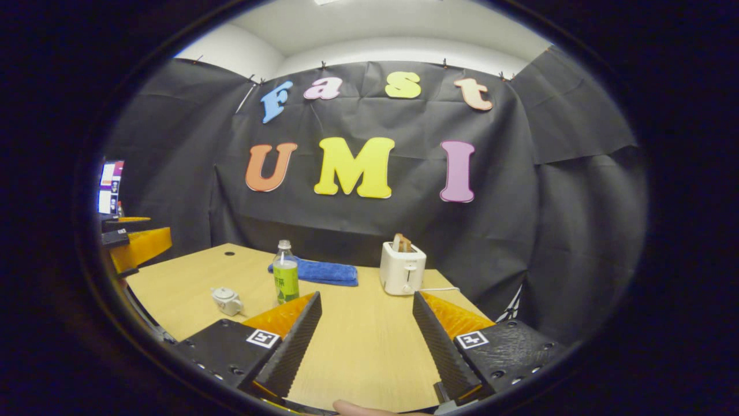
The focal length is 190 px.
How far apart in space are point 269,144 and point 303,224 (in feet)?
1.986

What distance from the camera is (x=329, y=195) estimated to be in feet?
2.748

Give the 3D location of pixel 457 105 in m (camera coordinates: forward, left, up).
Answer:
(0.734, -0.451, 0.633)

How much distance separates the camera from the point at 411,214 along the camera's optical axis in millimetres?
767

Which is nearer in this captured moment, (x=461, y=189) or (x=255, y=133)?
(x=461, y=189)

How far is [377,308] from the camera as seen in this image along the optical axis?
473 millimetres

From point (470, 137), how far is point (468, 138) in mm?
15

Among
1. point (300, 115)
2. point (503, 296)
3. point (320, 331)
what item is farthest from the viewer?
point (300, 115)

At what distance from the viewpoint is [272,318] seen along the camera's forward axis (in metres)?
0.087

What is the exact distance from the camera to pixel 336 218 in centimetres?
82.4

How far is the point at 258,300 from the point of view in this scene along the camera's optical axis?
0.405 m

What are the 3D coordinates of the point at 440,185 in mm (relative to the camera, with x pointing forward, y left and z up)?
(733, -294, 131)

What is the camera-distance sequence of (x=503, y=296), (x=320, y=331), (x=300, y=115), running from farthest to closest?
1. (x=300, y=115)
2. (x=503, y=296)
3. (x=320, y=331)

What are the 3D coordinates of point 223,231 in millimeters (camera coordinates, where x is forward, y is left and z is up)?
(959, 1007, -145)

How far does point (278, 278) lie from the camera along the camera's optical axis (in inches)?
15.03

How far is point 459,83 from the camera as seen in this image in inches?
28.55

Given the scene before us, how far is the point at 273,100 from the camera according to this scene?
948mm

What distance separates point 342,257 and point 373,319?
45.6 cm

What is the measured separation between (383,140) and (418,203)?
1.200ft

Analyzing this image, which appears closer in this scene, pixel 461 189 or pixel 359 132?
pixel 461 189

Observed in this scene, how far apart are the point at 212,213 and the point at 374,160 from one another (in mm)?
1185

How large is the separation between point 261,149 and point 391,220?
2.942 feet
